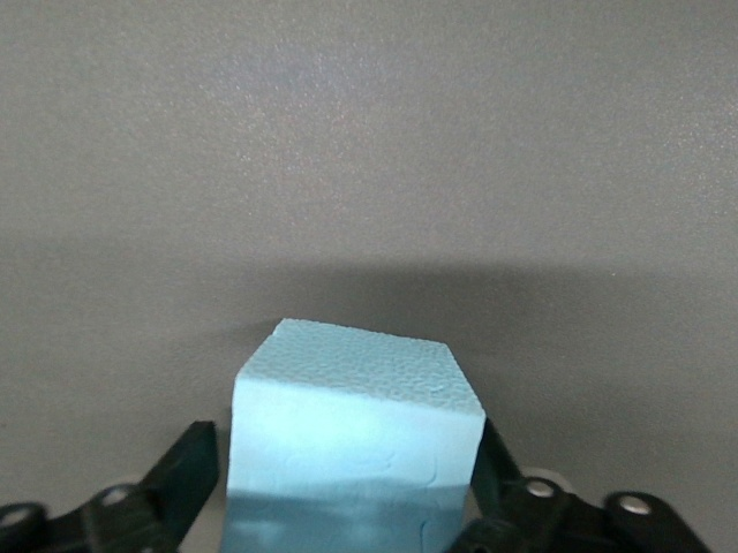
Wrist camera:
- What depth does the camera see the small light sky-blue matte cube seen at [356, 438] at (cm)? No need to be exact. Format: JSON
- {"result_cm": 11}
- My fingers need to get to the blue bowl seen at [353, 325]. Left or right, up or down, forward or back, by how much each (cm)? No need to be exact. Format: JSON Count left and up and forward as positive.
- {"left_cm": null, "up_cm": null, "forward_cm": null}
